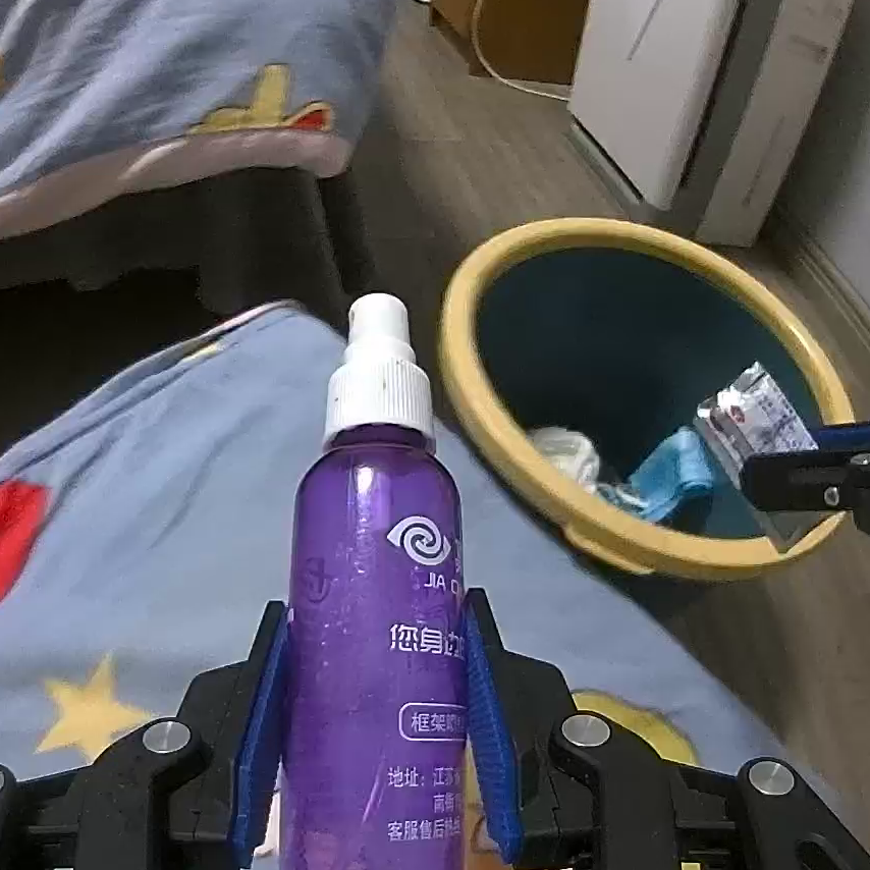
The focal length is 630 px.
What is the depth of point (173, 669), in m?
0.237
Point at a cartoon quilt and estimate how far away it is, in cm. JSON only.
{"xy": [75, 24], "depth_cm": 29.8}
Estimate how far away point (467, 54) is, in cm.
122.9
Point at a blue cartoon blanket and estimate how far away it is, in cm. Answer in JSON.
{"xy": [53, 608], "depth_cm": 24.7}
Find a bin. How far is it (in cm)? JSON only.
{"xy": [602, 328], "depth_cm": 44.1}
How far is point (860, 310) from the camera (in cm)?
72.2
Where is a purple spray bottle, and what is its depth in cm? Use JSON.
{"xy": [370, 857], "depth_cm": 8.1}
